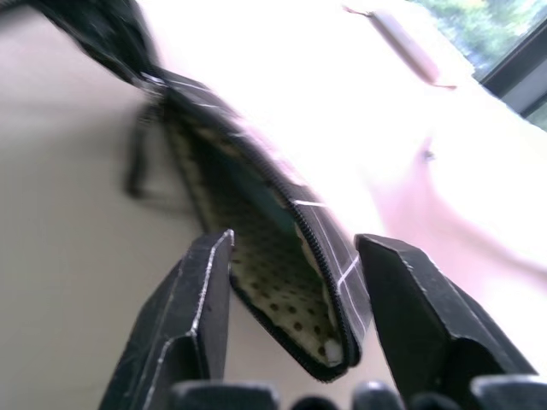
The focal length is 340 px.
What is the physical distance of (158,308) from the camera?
0.06m

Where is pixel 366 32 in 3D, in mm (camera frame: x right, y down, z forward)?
(166, -296, 571)

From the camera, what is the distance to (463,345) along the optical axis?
0.194ft

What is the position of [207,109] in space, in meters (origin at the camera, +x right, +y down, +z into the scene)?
(-0.032, -0.050, 0.175)

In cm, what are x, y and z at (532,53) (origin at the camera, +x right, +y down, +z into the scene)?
(65.4, -37.9, 82.8)

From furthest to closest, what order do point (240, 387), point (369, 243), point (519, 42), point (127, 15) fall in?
point (519, 42)
point (127, 15)
point (369, 243)
point (240, 387)

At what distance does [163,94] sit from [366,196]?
201 mm

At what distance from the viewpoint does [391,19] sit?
0.57 m

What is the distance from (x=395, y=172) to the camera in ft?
1.14

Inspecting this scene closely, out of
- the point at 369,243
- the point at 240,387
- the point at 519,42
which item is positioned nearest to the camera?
the point at 240,387

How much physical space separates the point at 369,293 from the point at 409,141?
1.163ft

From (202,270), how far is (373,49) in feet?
1.88

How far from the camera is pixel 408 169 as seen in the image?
0.36m

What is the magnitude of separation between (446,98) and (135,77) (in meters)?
0.48

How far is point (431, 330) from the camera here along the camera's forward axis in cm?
6.2

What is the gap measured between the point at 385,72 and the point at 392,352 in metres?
0.52

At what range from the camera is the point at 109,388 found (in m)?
0.05

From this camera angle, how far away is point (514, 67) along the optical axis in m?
0.85

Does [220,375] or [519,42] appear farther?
[519,42]

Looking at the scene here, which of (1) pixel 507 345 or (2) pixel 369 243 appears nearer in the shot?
(1) pixel 507 345

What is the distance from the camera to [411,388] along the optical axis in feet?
0.23

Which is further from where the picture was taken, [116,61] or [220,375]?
[116,61]

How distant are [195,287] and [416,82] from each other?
545 mm
